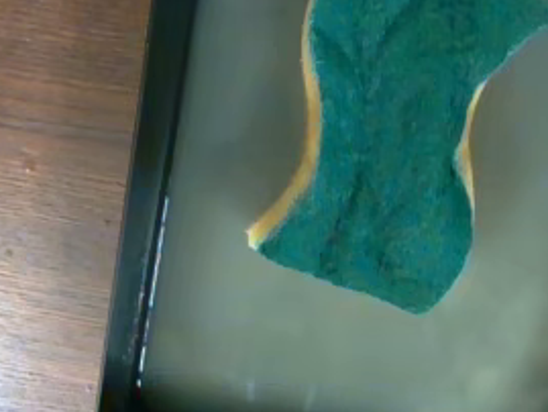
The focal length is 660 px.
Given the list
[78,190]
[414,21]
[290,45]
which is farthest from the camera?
[78,190]

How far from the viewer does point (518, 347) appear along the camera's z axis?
0.26 m

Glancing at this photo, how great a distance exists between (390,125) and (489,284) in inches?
3.29

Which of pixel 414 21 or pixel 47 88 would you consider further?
pixel 47 88

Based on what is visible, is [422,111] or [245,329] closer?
[422,111]

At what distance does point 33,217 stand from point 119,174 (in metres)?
0.04

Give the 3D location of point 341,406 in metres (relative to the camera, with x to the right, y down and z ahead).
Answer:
(0.028, 0.084, 0.274)

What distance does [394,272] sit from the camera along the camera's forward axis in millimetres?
227

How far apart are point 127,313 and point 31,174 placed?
6.6 cm

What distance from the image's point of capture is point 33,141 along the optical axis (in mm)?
258

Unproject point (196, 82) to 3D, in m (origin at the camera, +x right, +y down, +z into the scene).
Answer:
(-0.028, -0.044, 0.242)

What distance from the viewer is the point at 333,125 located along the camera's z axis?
8.47 inches

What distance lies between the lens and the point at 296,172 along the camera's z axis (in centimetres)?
24.8

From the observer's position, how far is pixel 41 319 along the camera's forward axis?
27.8 centimetres

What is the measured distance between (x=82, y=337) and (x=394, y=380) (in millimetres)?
131

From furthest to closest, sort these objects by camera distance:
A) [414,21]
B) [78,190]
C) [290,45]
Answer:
[78,190] > [290,45] > [414,21]

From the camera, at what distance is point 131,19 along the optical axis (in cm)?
24.3

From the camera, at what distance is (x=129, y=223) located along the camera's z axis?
0.24m

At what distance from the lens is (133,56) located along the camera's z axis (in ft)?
0.81

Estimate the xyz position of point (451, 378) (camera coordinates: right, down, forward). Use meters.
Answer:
(0.073, 0.071, 0.267)

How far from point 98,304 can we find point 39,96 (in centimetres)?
8.6

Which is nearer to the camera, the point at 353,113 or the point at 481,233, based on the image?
the point at 353,113

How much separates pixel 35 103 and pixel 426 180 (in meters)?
0.15
